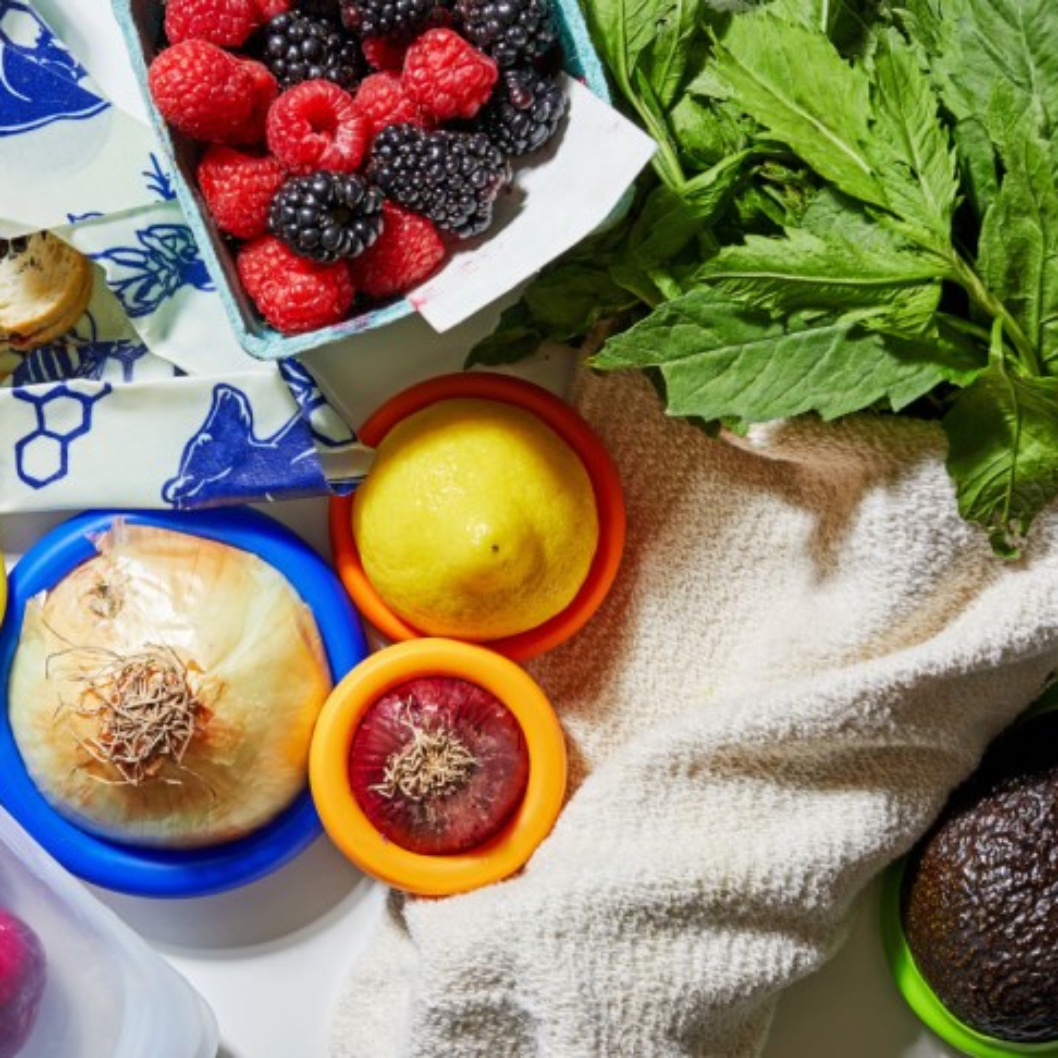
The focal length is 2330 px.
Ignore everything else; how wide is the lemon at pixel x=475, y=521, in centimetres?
6.4 cm wide.
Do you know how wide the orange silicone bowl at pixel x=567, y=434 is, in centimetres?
Around 8.3 cm, I'd say.
